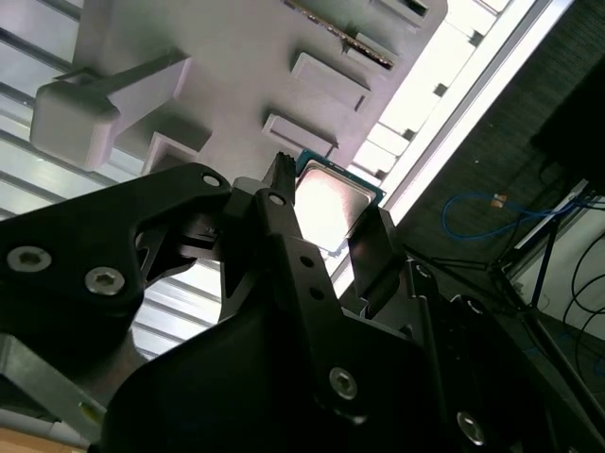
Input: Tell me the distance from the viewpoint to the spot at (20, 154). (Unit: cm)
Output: The estimated depth of the spot at (20, 154) from the camera is 31.4 cm.
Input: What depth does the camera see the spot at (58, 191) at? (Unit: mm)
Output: From where the picture was taken, the spot at (58, 191) is about 332 mm away.
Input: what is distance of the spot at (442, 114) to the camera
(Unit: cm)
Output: The distance from the camera to the spot at (442, 114) is 29.1 cm.
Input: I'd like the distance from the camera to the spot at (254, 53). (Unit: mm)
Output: Relative to the camera, the spot at (254, 53) sits at a depth of 263 mm.
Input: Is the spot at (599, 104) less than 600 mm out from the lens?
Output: no
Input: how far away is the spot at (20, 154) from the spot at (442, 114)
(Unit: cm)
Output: The vector from the spot at (442, 114) to the spot at (20, 154) has a length of 35.1 cm.
